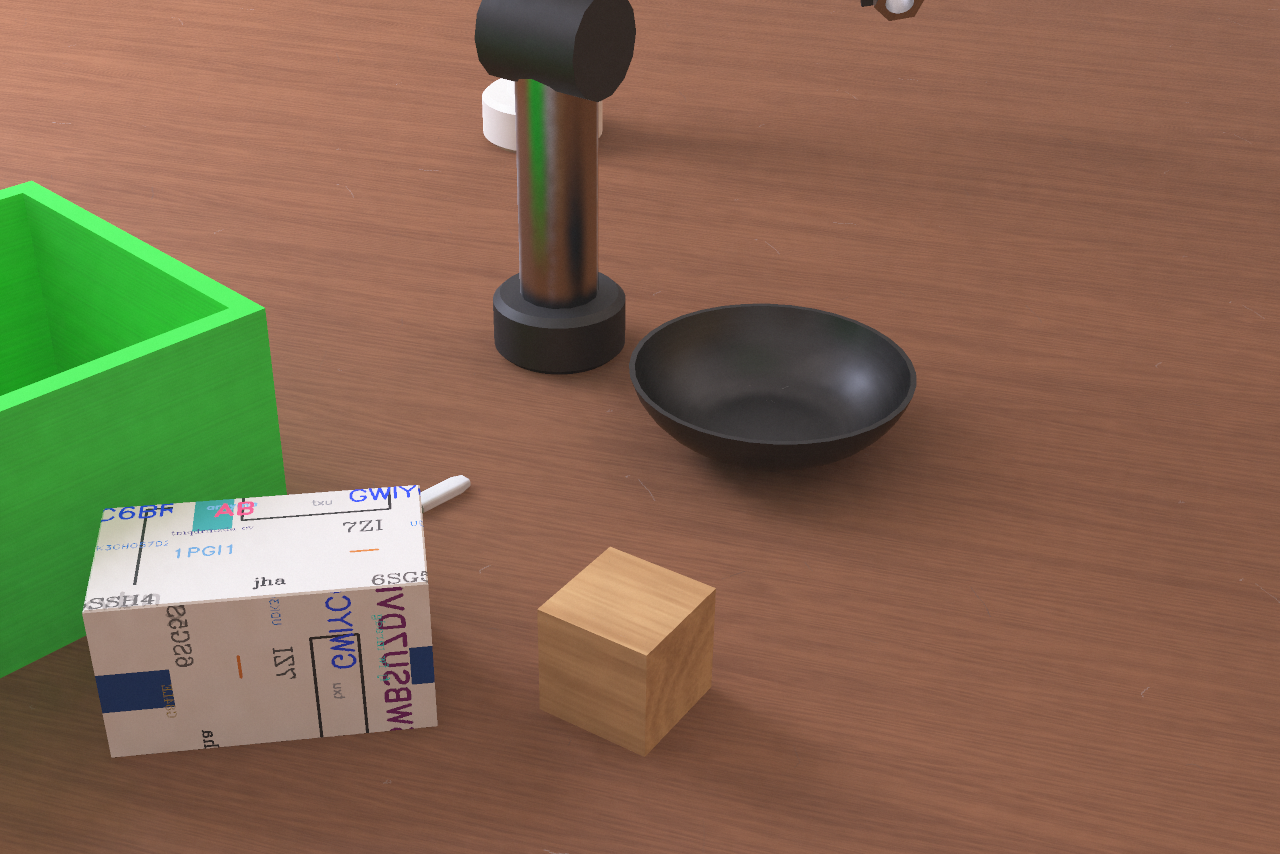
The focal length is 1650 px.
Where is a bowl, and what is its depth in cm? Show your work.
Location: (772, 384)
Endpoints: (634, 387), (915, 387)
Apparent size = 915 − 634 = 281 px
Actual size ≈ 14.3 cm
Depth = focal length × actual size / apparent size = 1650 × 14.3 / 281 = 84.0 cm
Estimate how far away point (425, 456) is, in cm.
84.6
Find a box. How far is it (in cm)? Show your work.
Location: (261, 620)
Endpoints: (87, 634), (429, 606)
Apparent size = √((429 − 87)² + (634 − 606)²) = 343 px
Actual size ≈ 12.8 cm
Depth = focal length × actual size / apparent size = 1650 × 12.8 / 343 = 61.6 cm
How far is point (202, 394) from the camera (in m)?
0.717
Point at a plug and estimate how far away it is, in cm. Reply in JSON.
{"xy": [443, 492], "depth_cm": 80.7}
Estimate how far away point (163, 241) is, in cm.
106.2
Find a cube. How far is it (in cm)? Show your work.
Location: (626, 649)
Endpoints: (591, 731), (656, 565)
Apparent size = √((656 − 591)² + (731 − 565)²) = 178 px
Actual size ≈ 7.2 cm
Depth = focal length × actual size / apparent size = 1650 × 7.2 / 178 = 66.7 cm
